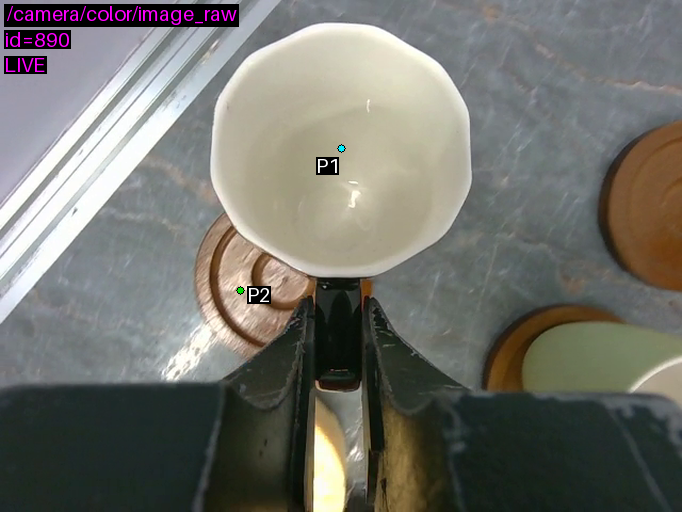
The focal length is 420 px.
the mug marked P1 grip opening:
7 cm
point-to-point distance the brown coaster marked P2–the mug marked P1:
15 cm
